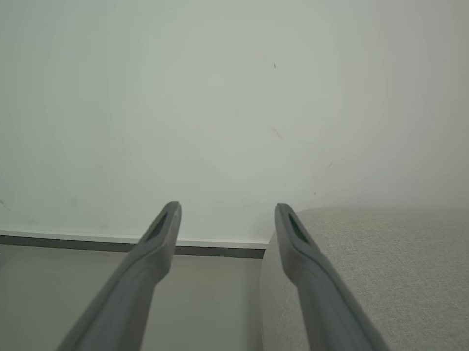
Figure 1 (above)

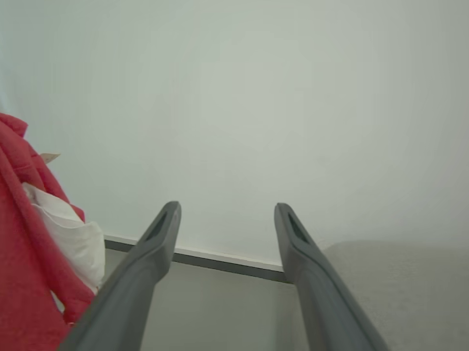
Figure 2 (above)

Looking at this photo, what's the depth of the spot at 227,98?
0.656 meters

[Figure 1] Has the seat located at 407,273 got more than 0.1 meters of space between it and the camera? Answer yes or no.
yes

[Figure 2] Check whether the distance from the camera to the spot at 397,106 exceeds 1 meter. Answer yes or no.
no

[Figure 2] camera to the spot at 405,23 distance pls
0.535 meters

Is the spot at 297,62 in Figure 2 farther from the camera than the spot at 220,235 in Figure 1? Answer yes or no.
no

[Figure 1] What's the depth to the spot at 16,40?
0.592 meters

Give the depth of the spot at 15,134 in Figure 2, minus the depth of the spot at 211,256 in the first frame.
-0.598 meters

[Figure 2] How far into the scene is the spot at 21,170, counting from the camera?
0.217 meters

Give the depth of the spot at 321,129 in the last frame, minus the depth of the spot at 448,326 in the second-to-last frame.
0.414 meters

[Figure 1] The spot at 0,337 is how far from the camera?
0.511 meters

